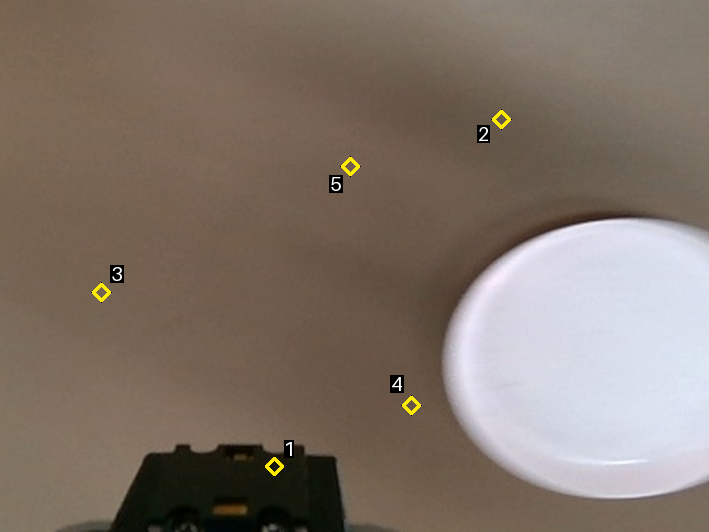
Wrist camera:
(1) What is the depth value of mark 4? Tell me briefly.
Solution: Mark 4 appears at a camera distance of 47.2 centimeters.
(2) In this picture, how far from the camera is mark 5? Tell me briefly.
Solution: The camera's distance to mark 5 comes out to 42.0 centimeters.
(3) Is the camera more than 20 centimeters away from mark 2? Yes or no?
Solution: yes
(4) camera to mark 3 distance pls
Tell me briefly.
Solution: The depth of mark 3 is 47.9 centimeters.
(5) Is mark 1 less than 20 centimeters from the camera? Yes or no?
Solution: yes
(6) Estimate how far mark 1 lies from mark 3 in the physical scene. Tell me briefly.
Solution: The estimated distance from mark 1 to mark 3 is 37.8 centimeters.
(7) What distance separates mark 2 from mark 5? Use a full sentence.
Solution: The actual distance between mark 2 and mark 5 is close to 9.1 centimeters.
